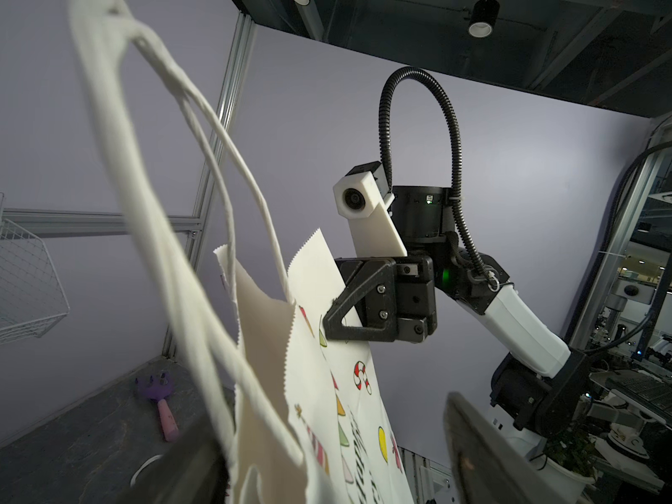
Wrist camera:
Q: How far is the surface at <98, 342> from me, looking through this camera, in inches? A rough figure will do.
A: Approximately 25in
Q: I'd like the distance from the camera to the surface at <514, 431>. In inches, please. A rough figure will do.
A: Approximately 16in
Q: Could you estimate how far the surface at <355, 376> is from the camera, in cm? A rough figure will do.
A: Approximately 20cm
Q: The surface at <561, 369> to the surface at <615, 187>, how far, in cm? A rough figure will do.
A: Approximately 51cm
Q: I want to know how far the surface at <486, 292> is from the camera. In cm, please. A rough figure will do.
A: Approximately 32cm
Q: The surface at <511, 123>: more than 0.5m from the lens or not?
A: Yep
